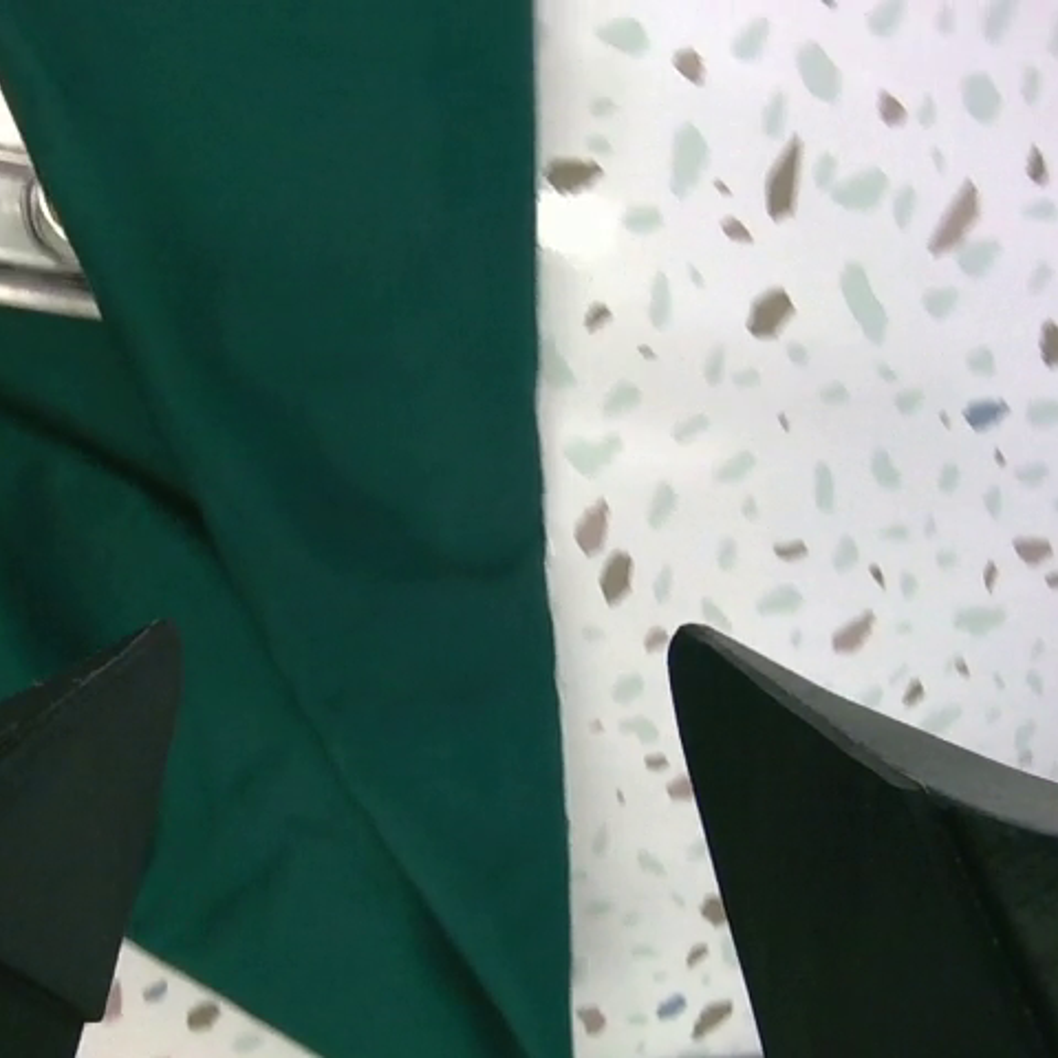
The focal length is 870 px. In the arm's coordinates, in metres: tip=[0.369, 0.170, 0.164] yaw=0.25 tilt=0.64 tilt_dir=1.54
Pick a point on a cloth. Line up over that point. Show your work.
Cloth: at (278, 461)
Spot straight below the gripper: (340, 486)
Error right in the picture ≈ -0.019 m
Error up in the picture ≈ 0.009 m
Picture right, in the arm's axes = (cos(yaw), sin(yaw)) = (cos(0.25), sin(0.25)) = (0.969, 0.247)
Picture up, in the arm's axes = (-sin(yaw), cos(yaw)) = (-0.247, 0.969)
Move = error right × picture right + error up × picture up = -0.019 × (0.969, 0.247) + 0.009 × (-0.247, 0.969) = (-0.021, 0.004) m
Goal = tip + move = (0.369, 0.170) + (-0.021, 0.004) = (0.348, 0.174) m
Length of the move = √((-0.021)² + 0.004²) = 0.021 m
Lined up already (within 0.02 m)? 0.021 ≥ 0.02, so no
